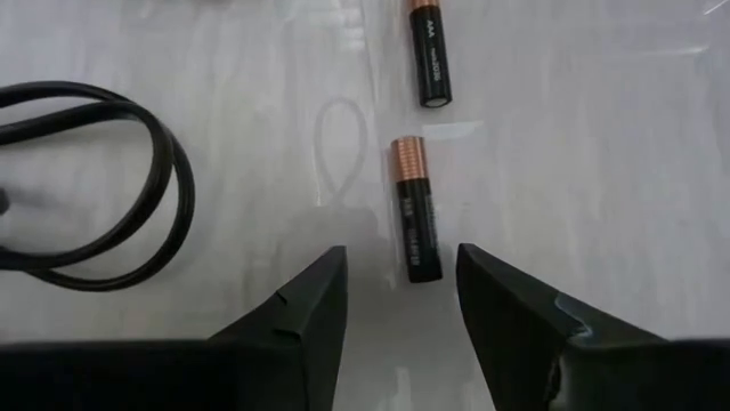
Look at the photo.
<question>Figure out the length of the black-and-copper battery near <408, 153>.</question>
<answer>I'd say 4.5 cm.</answer>
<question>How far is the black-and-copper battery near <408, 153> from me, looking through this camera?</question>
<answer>The black-and-copper battery near <408, 153> sits about 11.7 cm away.</answer>
